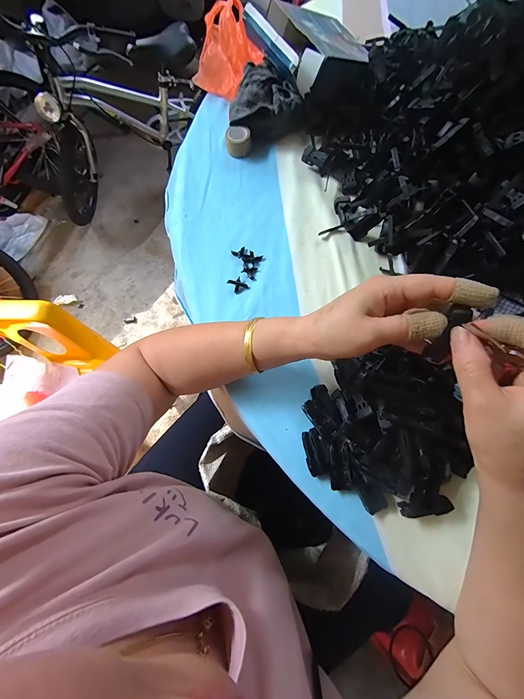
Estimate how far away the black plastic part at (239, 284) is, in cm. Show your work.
Endpoints: (229, 279), (240, 293)
Real size: about 2.3 cm
Apparent size = sqrt((240 - 229)^2 + (293 - 279)^2) = 18 px
Focal length: about 300 px
Depth = focal length * real size / apparent size = 300 * 2.3 / 18 = 38.3 cm
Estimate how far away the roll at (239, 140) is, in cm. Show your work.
Endpoints: (238, 126), (238, 158)
Real size: about 4.9 cm
Apparent size = 158 - 126 = 32 px
Depth = focal length * real size / apparent size = 300 * 4.9 / 32 = 45.9 cm
